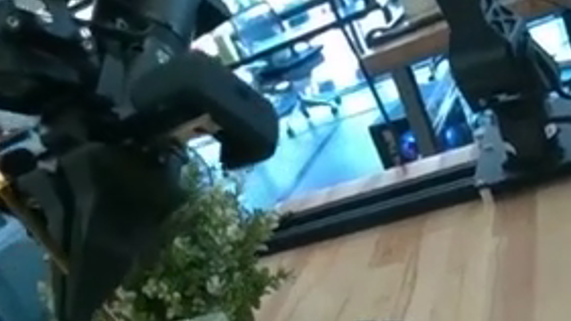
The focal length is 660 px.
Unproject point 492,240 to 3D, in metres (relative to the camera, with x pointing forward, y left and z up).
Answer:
(0.651, -0.211, -0.081)

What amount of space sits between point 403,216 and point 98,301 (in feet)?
1.798

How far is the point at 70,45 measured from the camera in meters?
0.341

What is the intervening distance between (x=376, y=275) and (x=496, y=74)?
240 millimetres

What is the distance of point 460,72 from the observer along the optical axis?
667 mm

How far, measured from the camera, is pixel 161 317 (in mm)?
453

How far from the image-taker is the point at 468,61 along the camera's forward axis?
66.0 cm

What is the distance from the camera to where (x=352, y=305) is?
654mm

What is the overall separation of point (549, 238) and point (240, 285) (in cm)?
31.1

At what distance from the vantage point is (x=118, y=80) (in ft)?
1.131

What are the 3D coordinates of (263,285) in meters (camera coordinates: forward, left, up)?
(0.494, 0.016, -0.095)

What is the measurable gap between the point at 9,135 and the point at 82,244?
70 mm

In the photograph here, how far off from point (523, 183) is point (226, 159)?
51.4 centimetres

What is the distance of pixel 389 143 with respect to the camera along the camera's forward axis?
288.7cm

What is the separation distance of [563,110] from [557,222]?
152 millimetres

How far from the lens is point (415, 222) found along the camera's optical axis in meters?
0.785

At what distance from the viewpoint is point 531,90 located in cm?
68.0

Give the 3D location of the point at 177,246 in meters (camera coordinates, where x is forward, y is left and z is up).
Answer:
(0.472, 0.076, -0.062)
